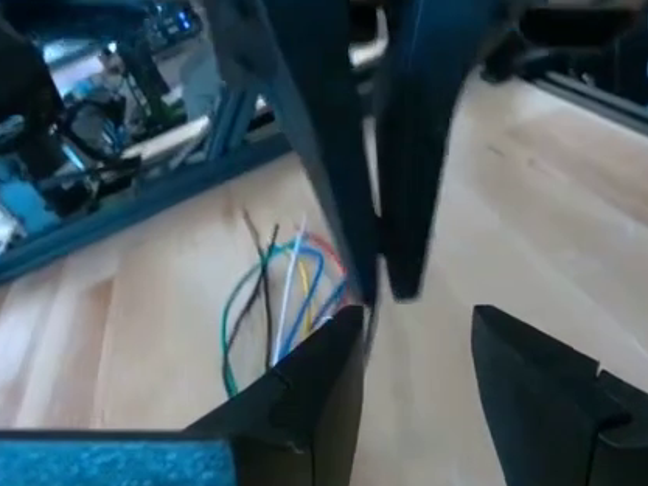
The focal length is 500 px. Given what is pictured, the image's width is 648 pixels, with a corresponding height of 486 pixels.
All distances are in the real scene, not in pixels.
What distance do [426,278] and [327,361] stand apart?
16.7 cm

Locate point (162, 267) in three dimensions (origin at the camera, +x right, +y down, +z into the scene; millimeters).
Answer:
(-104, 16, 339)

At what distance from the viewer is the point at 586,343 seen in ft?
0.580

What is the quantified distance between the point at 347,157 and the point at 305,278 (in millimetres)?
169

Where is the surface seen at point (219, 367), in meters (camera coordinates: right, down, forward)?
(-0.048, 0.059, 0.244)

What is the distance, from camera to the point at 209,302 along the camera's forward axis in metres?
0.289

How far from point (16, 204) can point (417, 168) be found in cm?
36.1

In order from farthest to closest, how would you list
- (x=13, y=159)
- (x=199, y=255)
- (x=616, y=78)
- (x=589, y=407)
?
(x=616, y=78)
(x=13, y=159)
(x=199, y=255)
(x=589, y=407)

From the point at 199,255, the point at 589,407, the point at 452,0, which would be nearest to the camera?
the point at 589,407

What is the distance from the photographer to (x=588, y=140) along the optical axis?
27.3 cm

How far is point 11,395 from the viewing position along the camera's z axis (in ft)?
0.954

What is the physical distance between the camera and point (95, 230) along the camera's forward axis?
40.5cm

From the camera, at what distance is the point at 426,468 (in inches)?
6.54

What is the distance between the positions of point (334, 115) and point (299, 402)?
0.065 meters

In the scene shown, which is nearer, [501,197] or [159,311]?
[501,197]

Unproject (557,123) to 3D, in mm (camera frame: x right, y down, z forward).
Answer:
(144, -74, 298)

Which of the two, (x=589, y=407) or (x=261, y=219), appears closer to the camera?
(x=589, y=407)

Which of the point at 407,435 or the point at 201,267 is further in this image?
the point at 201,267

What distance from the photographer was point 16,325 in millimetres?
352

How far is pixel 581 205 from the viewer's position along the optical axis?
0.234 meters

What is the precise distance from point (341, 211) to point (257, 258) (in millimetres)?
201

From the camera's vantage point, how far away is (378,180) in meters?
0.117

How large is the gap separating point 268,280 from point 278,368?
209 millimetres
